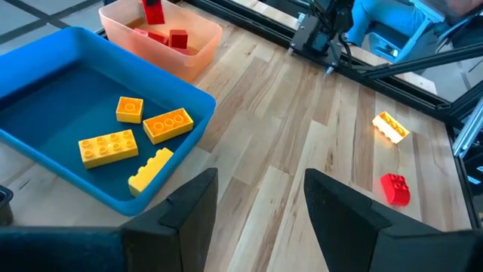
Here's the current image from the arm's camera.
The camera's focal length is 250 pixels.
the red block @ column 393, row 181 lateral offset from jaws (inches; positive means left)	-9
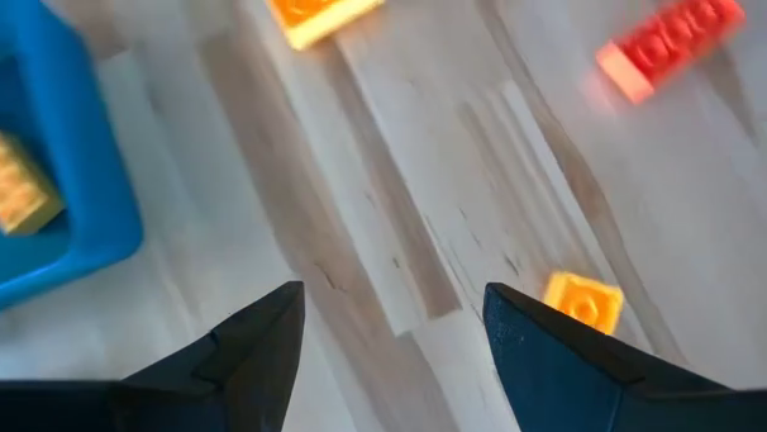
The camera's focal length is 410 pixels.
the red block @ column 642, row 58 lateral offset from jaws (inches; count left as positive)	-6
